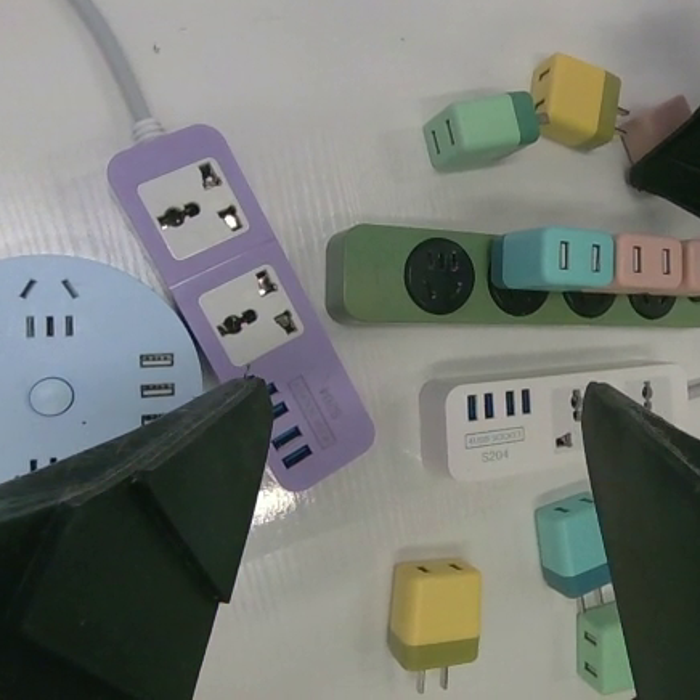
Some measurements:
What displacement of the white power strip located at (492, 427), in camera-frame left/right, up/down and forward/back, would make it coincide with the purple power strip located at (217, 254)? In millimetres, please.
left: 117; up: 80; back: 54
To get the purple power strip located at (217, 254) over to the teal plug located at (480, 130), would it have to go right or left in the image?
right
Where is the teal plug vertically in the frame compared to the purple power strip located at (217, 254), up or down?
up
